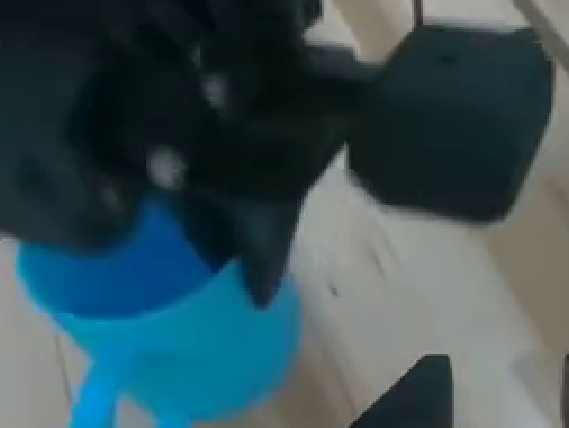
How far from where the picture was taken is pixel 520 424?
0.320 m

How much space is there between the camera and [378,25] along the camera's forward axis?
0.484m

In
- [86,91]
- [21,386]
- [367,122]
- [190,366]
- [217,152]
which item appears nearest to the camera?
[86,91]

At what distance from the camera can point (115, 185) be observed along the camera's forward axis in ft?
0.504

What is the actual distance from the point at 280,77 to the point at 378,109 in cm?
3.8

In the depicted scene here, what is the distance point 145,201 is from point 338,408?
21.5 cm

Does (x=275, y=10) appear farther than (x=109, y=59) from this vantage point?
Yes

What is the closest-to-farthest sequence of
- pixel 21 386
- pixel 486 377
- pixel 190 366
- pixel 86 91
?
pixel 86 91 → pixel 190 366 → pixel 486 377 → pixel 21 386

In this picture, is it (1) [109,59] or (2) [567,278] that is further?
(2) [567,278]

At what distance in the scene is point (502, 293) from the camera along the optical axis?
0.359 meters

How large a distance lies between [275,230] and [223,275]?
0.085ft

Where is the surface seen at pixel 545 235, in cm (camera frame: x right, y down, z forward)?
(13.9, 1.1, 37.2)

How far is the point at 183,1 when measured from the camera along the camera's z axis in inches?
6.74

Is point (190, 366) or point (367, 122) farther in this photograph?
point (190, 366)

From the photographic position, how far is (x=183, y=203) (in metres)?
0.232

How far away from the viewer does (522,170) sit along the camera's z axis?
17.0 centimetres

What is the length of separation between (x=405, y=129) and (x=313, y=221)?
0.243 meters

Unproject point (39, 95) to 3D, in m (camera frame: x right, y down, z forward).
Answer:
(-0.043, -0.021, 0.146)

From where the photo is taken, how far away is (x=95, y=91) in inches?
5.83

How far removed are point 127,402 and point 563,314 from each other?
0.215 metres

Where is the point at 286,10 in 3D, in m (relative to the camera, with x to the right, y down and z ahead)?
(0.002, -0.051, 0.191)

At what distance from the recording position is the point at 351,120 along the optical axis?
183 mm

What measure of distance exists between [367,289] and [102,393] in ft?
0.559
